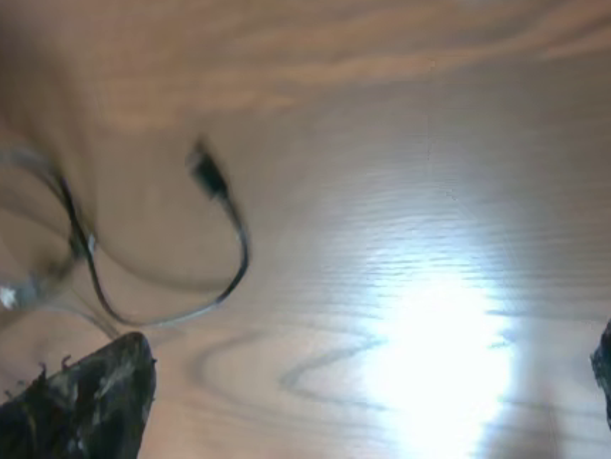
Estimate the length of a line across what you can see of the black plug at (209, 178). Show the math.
Physical size: about 4.4 cm
Edge pixels: (193, 148), (220, 198)
Size in the image = sqrt((220 - 193)^2 + (198 - 148)^2) = 57 px
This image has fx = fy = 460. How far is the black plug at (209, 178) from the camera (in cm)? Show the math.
Distance = focal length * physical size / size in the image = 460 * 4.4 / 57 = 35.5 cm
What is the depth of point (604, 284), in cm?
28.4
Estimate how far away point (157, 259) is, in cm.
39.9
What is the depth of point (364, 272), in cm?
33.6
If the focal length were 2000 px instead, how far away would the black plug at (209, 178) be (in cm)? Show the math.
Distance = focal length * physical size / size in the image = 2000 * 4.4 / 57 = 154.4 cm
